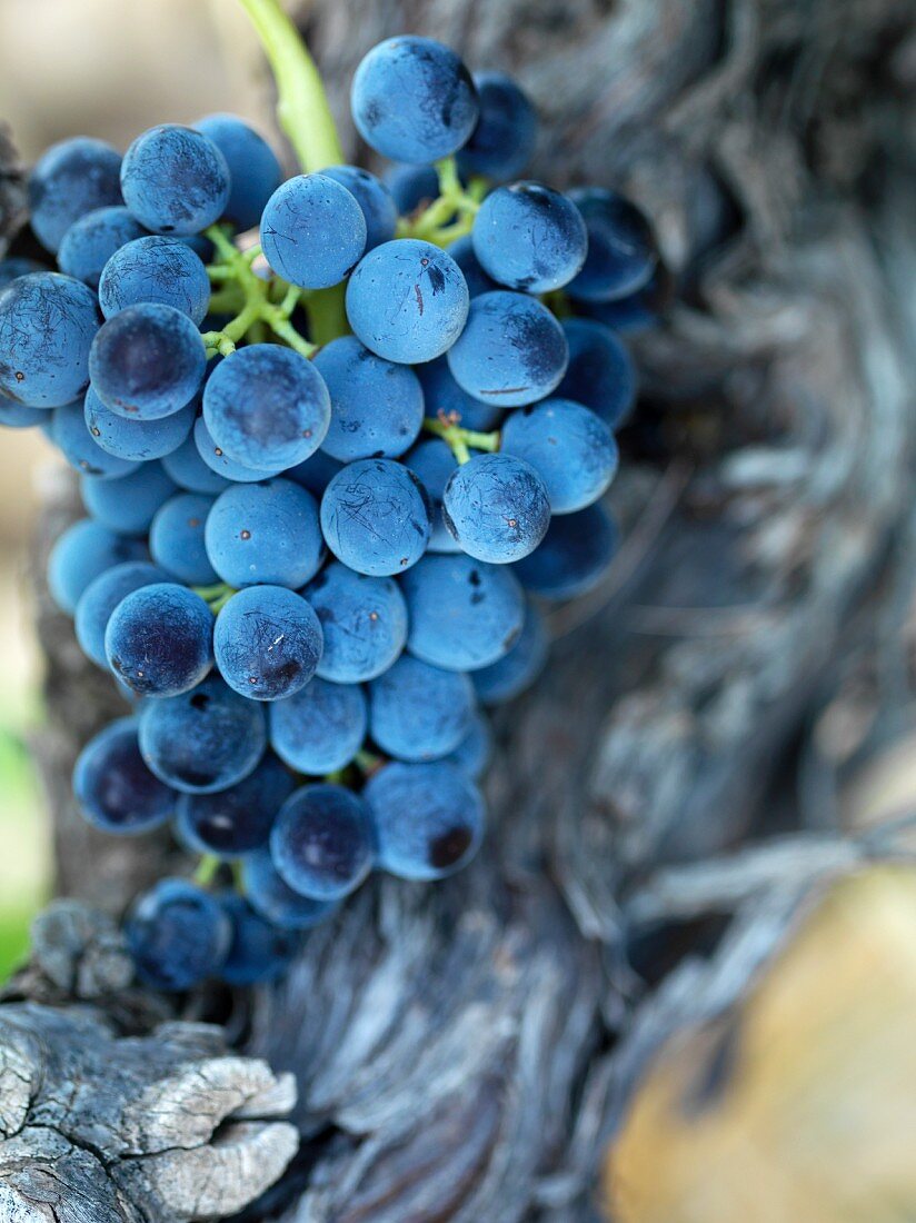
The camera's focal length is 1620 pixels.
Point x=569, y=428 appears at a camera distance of 7 inches.
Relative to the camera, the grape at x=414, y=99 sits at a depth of 7 inches.
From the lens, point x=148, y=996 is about 8 inches away.
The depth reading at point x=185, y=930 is 8 inches.
